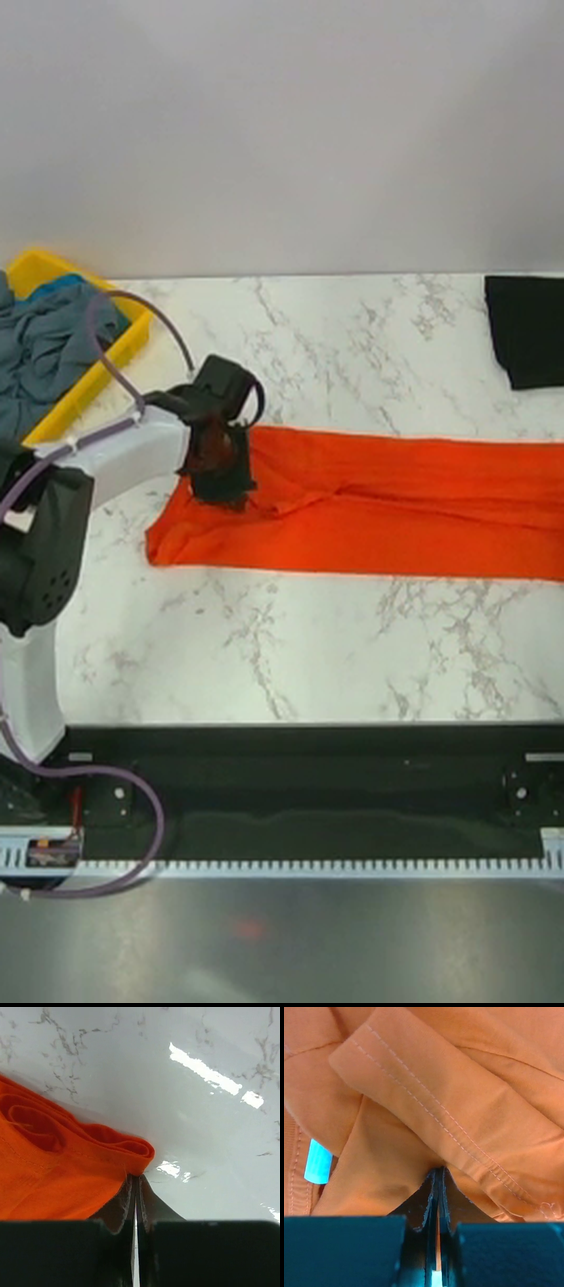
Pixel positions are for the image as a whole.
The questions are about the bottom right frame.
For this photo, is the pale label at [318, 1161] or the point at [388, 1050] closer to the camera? The point at [388, 1050]
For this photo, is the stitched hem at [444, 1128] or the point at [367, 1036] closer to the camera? The point at [367, 1036]
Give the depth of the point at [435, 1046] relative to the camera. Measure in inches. 4.1 in
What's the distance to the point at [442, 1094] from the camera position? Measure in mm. 112 mm
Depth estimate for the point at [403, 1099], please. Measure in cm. 11.2 cm
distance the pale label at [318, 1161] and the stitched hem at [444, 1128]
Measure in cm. 6.7 cm
